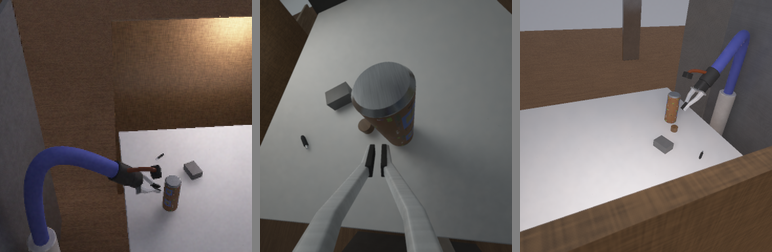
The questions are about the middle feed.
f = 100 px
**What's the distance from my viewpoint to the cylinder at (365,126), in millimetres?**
196 mm

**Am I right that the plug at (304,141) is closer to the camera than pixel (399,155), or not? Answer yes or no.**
no

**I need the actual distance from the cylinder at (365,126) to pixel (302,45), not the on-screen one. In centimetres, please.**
85.0 cm

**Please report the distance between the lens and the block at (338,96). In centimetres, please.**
23.4 cm

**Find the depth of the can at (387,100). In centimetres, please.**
6.6 cm

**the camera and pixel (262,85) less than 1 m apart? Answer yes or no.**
yes

